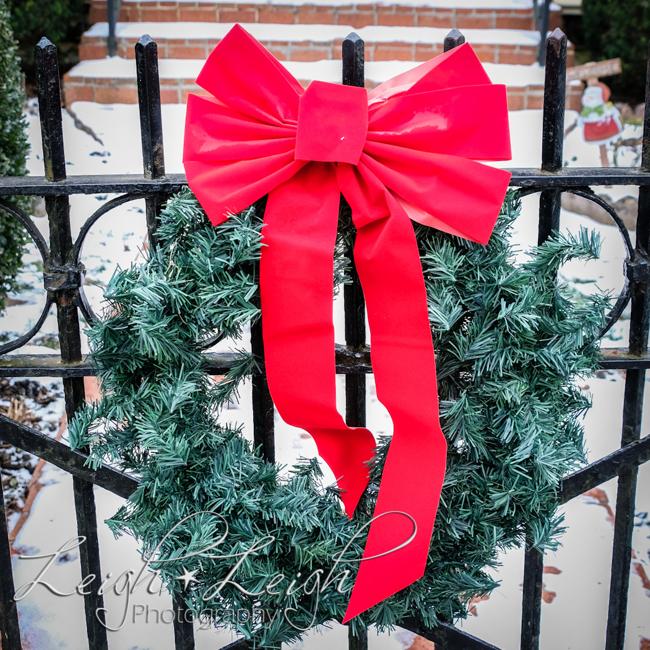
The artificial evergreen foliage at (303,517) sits 92.5 centimeters from the camera.
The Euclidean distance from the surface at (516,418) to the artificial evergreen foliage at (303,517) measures 22.7 centimeters.
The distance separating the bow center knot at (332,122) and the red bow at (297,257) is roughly 13.1 centimeters.
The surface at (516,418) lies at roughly 92.1 centimeters from the camera.
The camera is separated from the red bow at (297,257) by 90.3 centimeters.
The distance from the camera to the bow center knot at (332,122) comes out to 90.0 centimeters.
